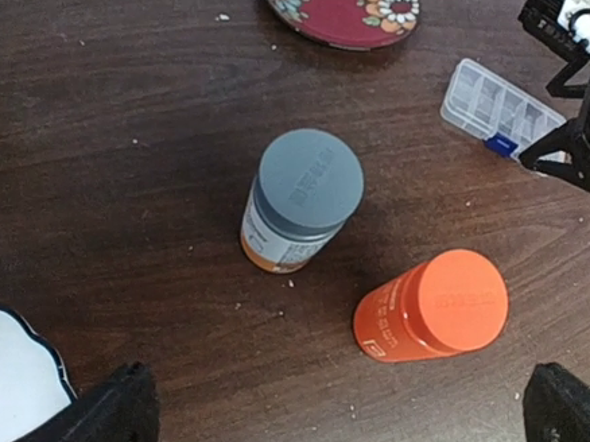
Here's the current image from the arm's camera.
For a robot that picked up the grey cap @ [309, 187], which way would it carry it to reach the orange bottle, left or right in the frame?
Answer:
Right
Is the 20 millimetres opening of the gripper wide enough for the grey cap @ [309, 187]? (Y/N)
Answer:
N
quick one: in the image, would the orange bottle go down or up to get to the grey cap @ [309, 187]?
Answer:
Up
